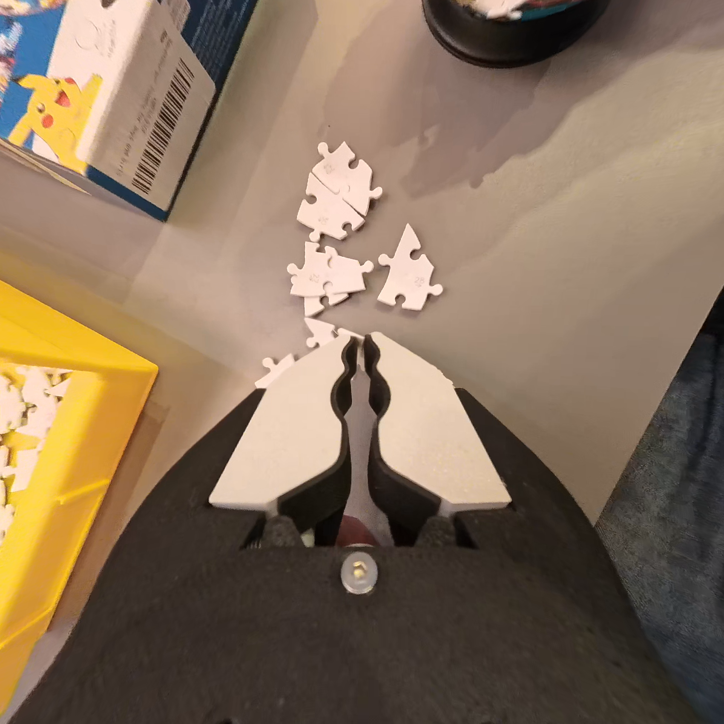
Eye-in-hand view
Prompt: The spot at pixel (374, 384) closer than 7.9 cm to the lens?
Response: no

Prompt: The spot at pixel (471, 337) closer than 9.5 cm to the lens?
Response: no

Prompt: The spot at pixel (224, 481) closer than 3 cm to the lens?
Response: no

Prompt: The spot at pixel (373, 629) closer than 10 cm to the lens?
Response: yes

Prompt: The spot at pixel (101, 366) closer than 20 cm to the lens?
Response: yes

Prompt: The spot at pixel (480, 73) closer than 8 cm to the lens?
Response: no

